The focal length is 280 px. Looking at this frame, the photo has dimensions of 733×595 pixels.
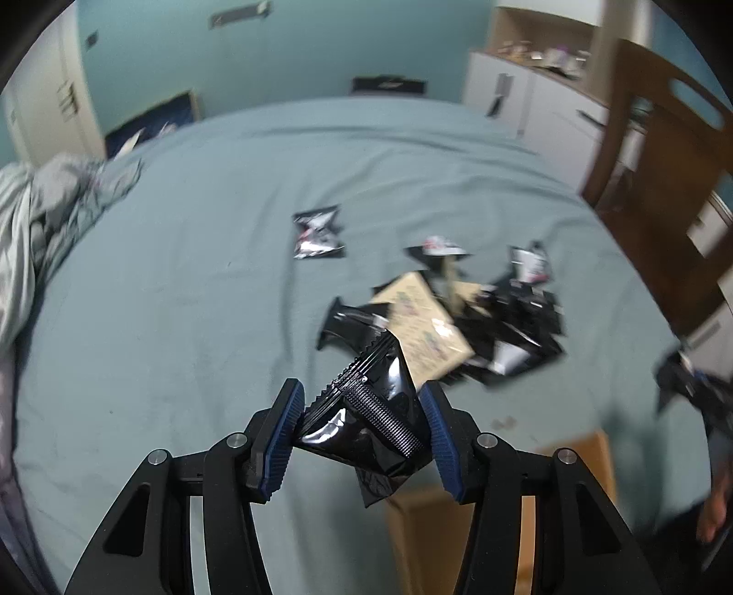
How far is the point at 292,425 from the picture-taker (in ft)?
0.313

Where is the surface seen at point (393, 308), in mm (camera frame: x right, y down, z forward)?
(27, -3, 259)

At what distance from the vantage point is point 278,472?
0.074 metres

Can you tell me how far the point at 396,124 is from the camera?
1.841 ft

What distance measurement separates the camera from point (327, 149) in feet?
1.552

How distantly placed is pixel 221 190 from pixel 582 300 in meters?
0.585

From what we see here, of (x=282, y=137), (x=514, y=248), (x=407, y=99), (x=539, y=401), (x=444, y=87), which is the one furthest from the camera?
(x=444, y=87)

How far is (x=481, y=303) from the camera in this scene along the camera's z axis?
0.273m

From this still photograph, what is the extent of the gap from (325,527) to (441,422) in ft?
0.586

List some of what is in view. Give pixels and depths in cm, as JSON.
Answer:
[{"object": "black snack packet", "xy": [371, 417], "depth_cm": 10.2}]

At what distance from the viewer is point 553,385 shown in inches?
9.83

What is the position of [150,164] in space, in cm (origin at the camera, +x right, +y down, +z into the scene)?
(-54.3, -37.9, 49.4)

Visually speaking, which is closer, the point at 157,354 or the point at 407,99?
the point at 157,354

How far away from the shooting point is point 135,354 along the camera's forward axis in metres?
0.242

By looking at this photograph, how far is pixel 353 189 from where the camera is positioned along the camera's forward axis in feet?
1.309

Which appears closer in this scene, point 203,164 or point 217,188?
point 217,188

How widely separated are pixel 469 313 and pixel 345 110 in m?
0.673

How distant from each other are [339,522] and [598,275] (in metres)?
0.488
